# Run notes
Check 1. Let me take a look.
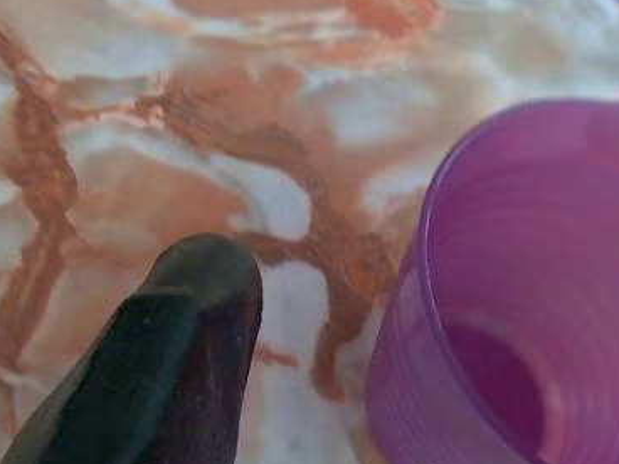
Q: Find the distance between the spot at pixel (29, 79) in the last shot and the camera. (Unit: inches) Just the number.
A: 8.2
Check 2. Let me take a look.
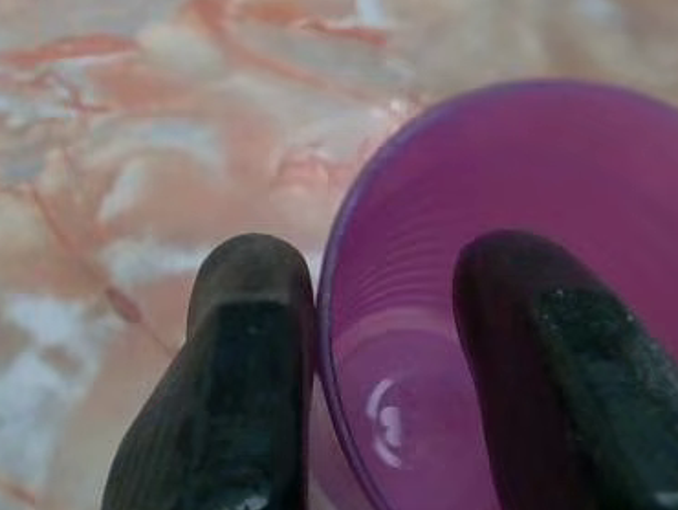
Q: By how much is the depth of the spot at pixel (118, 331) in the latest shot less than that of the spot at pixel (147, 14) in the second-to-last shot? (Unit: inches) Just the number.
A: 2.0
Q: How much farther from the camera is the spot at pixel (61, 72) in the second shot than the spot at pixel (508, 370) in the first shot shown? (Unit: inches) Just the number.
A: 1.4
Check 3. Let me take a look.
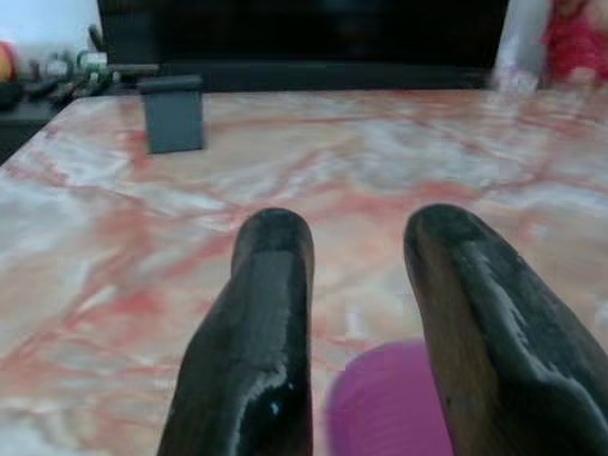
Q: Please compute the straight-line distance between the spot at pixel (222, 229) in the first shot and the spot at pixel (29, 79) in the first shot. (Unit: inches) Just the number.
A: 3.0
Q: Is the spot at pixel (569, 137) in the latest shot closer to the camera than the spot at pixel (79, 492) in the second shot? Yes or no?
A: no
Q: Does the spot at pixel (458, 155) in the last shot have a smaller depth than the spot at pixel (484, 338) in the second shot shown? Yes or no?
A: no
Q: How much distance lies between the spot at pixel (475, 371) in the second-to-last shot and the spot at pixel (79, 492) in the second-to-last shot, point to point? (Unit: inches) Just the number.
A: 4.2
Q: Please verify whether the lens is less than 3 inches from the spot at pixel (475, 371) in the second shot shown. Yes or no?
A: no
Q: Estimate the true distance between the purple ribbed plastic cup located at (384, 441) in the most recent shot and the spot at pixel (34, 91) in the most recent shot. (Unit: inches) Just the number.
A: 55.7
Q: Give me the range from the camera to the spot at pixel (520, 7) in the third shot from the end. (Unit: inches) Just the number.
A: 10.3
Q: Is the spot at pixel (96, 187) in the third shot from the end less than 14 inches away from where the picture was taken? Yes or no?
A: yes
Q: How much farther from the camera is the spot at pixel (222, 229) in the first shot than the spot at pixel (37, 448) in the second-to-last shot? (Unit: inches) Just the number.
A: 1.1
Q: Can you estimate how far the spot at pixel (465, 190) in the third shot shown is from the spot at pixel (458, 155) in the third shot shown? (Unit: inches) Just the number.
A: 3.7
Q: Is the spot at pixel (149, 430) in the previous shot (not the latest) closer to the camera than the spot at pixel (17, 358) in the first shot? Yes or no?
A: yes
